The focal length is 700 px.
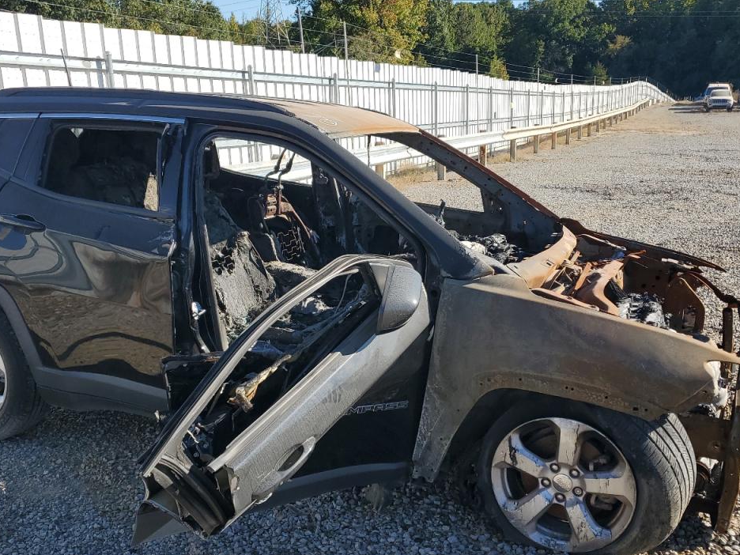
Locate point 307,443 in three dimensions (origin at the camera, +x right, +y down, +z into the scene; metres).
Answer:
(-0.24, 0.63, 2.61)

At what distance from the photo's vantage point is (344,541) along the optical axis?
3.03 metres

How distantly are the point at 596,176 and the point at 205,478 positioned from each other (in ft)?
49.1

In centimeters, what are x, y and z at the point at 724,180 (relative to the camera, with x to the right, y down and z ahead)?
(726, -197, 1494)

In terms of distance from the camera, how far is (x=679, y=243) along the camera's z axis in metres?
8.82

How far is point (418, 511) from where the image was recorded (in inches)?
128

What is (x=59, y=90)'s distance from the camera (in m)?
3.94

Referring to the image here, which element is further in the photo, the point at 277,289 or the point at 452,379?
the point at 277,289

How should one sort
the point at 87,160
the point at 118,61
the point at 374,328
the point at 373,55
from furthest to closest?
1. the point at 373,55
2. the point at 118,61
3. the point at 87,160
4. the point at 374,328

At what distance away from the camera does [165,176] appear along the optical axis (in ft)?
10.9

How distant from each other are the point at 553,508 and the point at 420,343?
0.93m

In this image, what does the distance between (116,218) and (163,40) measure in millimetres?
8173

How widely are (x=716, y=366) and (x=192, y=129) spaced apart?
2483 millimetres

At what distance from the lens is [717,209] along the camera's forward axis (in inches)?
451

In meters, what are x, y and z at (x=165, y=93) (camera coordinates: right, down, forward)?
(-1.05, -0.94, 3.62)

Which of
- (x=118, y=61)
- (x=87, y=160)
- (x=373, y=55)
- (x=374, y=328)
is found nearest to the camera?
(x=374, y=328)

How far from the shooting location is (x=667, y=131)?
32.7 m

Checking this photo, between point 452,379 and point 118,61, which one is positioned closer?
point 452,379

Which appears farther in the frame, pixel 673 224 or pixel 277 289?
pixel 673 224

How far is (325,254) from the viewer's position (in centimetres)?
453

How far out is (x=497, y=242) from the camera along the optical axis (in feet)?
13.2

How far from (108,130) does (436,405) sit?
2281 millimetres

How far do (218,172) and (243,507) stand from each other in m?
2.14
